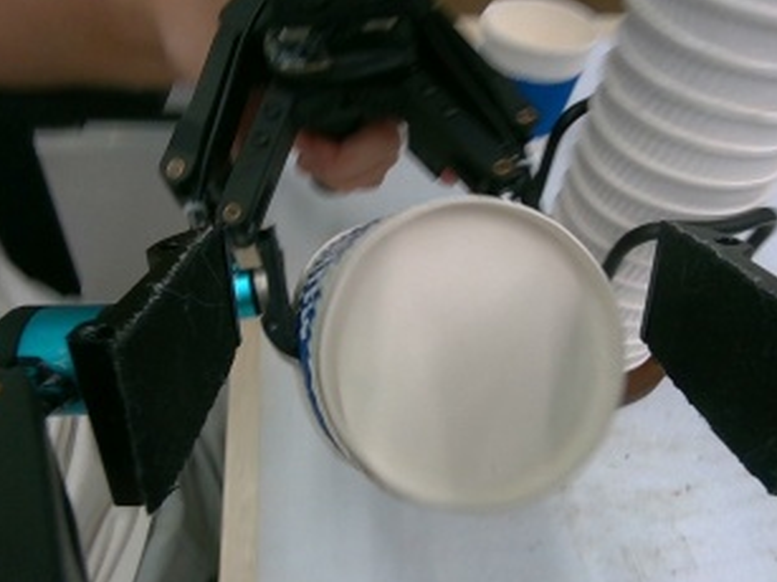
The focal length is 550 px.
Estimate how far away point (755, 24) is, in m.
0.155
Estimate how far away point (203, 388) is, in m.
0.091
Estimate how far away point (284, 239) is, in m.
0.360
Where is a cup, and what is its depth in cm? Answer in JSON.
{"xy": [537, 26], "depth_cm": 37.4}
